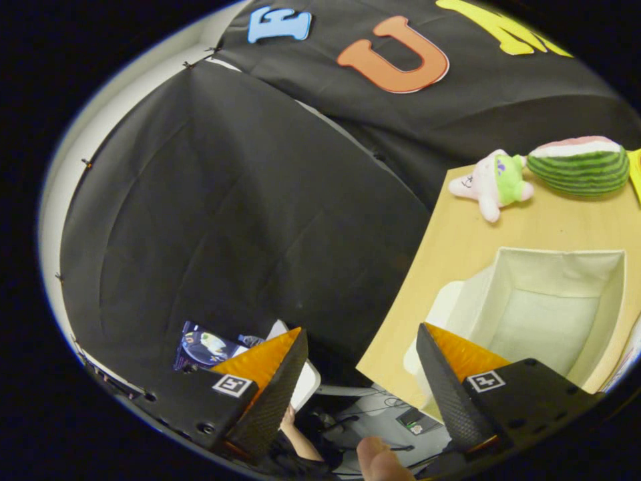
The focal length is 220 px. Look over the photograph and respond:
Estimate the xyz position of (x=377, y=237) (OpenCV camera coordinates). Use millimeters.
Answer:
(253, -16, 937)

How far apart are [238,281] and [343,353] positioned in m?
0.672

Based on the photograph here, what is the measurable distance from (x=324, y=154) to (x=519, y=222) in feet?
2.429

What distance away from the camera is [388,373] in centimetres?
39.5

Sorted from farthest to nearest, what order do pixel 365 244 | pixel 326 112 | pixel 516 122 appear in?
1. pixel 365 244
2. pixel 326 112
3. pixel 516 122

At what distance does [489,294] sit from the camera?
212mm

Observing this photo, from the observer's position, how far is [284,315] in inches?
34.73

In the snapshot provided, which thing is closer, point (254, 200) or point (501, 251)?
point (501, 251)

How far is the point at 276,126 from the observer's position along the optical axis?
738 mm

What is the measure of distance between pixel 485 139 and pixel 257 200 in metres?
0.837

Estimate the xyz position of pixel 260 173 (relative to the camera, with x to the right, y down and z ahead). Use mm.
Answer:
(-240, -290, 766)

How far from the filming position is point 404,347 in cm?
41.2

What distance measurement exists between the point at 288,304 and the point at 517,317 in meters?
0.826

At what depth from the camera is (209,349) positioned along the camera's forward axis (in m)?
0.657

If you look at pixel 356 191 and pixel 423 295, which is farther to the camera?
pixel 356 191

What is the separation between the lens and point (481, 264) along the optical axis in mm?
376

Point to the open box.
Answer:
[547,300]

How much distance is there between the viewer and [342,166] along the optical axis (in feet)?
2.751
